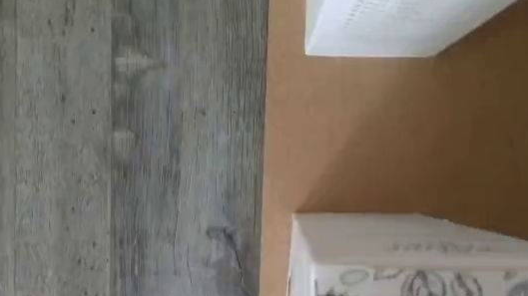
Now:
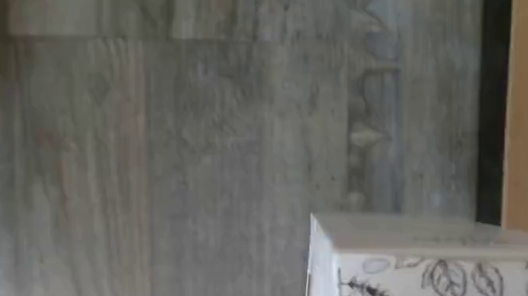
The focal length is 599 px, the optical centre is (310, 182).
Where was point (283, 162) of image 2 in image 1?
[30, 91]
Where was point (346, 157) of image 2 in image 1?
[110, 86]
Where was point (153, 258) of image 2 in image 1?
out of view
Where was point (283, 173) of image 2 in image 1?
[30, 104]
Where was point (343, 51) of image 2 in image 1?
out of view
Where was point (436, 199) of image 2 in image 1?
[222, 140]
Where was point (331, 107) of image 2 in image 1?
[91, 24]
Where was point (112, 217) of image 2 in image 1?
out of view
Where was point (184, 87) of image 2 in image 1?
out of view
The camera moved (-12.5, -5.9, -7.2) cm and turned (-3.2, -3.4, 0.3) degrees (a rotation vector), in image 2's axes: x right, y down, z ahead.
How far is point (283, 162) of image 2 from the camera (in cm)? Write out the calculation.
Match in image 1: (30, 91)
Lens distortion: small
Corrected for the turn = (30, 91) rotated by (3.2, 3.4, -0.3) degrees = (69, 61)
Parallax in x = 69 − 283 = -214 px
Pixels from centre = 69 − 310 = -241 px
Depth = (focal length × move right − pixels from centre × move ahead) / parallax = (599 × (-12.5) − (-241) × (-7.2)) / (-214) = (-7487.5 − 1735.2) / (-214) = -9222.7 / (-214) = 43.1 cm
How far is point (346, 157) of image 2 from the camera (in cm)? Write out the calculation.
Match in image 1: (110, 86)
Lens distortion: small
Corrected for the turn = (110, 86) rotated by (3.2, 3.4, -0.3) degrees = (146, 54)
Parallax in x = 146 − 346 = -200 px
Pixels from centre = 146 − 310 = -164 px
Depth = (focal length × move right − pixels from centre × move ahead) / parallax = (599 × (-12.5) − (-164) × (-7.2)) / (-200) = (-7487.5 − 1180.8) / (-200) = -8668.3 / (-200) = 43.3 cm
